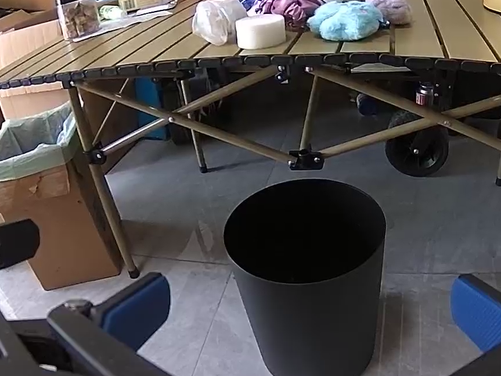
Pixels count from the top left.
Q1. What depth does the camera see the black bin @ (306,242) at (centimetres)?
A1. 70 centimetres

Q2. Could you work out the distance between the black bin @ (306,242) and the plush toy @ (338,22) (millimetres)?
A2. 364 millimetres

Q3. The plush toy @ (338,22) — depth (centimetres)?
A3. 47 centimetres

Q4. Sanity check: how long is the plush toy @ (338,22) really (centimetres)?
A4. 9 centimetres

